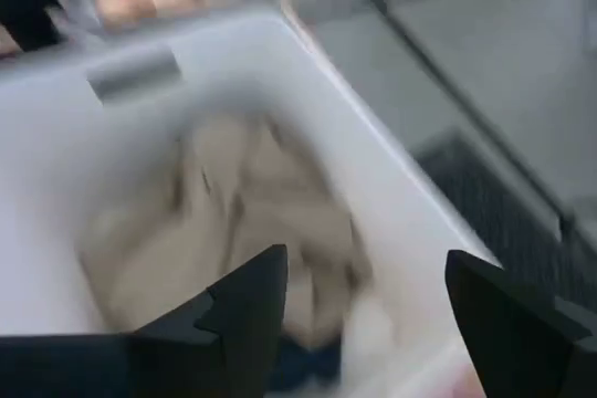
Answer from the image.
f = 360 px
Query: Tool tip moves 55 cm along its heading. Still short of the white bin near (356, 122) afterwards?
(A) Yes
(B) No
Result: B
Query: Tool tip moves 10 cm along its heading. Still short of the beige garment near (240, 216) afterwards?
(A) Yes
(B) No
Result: A
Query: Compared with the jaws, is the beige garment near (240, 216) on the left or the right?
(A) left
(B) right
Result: A
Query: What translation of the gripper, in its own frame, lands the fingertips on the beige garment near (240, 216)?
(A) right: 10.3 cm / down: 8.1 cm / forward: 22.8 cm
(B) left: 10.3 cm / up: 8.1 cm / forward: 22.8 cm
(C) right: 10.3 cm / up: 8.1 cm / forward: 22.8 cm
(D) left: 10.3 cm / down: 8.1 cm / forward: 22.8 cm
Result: D
